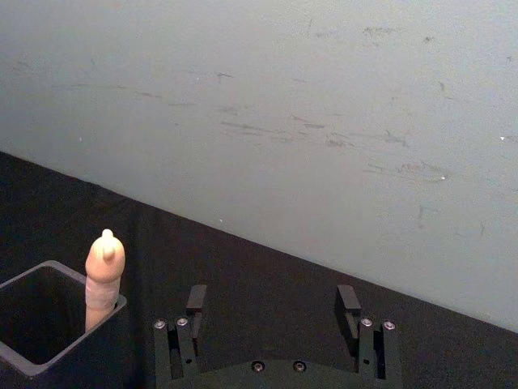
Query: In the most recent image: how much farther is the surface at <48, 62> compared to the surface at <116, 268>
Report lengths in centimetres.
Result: Around 36.7 cm, I think.
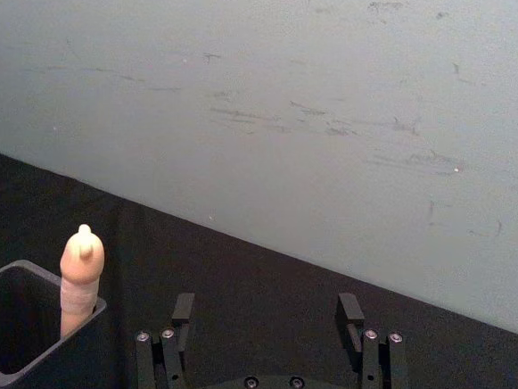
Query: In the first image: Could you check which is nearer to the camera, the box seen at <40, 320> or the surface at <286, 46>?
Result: The box seen at <40, 320> is the nearer one.
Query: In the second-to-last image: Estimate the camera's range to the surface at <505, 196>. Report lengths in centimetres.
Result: Approximately 32.1 cm.
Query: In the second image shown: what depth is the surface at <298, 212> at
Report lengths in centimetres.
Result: That's 42.5 cm.
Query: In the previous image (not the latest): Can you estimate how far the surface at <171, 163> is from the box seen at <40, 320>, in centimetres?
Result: They're about 31.9 cm apart.
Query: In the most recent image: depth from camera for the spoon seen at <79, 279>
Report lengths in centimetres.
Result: Close to 14.6 cm.
